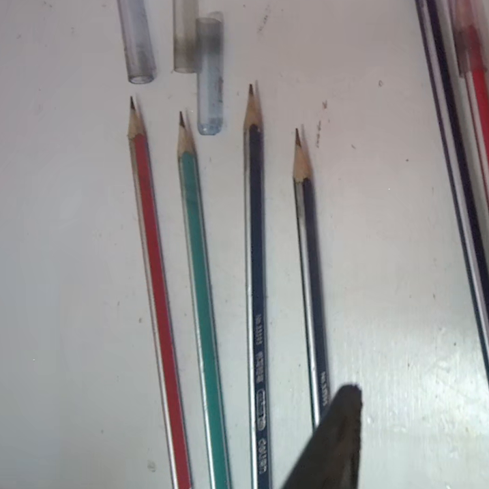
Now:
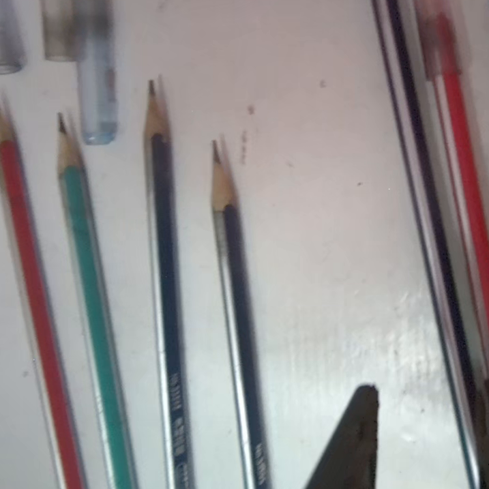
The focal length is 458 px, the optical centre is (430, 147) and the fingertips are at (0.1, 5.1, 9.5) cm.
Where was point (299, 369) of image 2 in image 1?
[356, 312]
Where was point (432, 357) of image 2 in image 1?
[463, 296]
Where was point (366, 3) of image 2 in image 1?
[414, 20]
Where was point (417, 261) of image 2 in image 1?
[451, 218]
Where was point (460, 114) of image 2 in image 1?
[485, 102]
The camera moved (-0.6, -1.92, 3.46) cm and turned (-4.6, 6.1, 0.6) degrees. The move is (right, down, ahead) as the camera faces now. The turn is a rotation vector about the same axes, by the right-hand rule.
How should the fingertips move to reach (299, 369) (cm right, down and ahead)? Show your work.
In image 1: (356, 312)
Lens distortion: small
Without the rotation = (356, 312) rotated by (4.6, -6.1, -0.6) degrees = (309, 276)
Parallax in y = 276 − 369 = -93 px
Pixels from centre = 276 − 147 = 129 px
Depth = (focal length × move down − pixels from centre × move ahead) ÷ parallax = (458 × (-1.92) − 129 × 3.46) ÷ (-93) = (-879.36 − 446.34) ÷ (-93) = -1325.7 ÷ (-93) = 14.3 cm
Right of the camera ≈ -4.1 cm
Down from the camera ≈ 6.4 cm
Offset = (right, down, depth) − fingertips = (-4.1, 6.4, 14.3) − (0.1, 5.1, 9.5) = (-4.2, 1.3, 4.8) cm
Between the fingers? no
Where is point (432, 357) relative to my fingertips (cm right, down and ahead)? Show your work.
In image 1: (463, 296)
Lens distortion: small
Without the rotation = (463, 296) rotated by (4.6, -6.1, -0.6) degrees = (415, 256)
Parallax in y = 256 − 357 = -101 px
Pixels from centre = 256 − 147 = 109 px
Depth = (focal length × move down − pixels from centre × move ahead) ÷ parallax = (458 × (-1.92) − 109 × 3.46) ÷ (-101) = (-879.36 − 377.14) ÷ (-101) = -1256.5 ÷ (-101) = 12.4 cm
Right of the camera ≈ 0.1 cm
Down from the camera ≈ 5.4 cm
Offset = (right, down, depth) − fingertips = (0.1, 5.4, 12.4) − (0.1, 5.1, 9.5) = (0.0, 0.3, 2.9) cm
Between the fingers? no
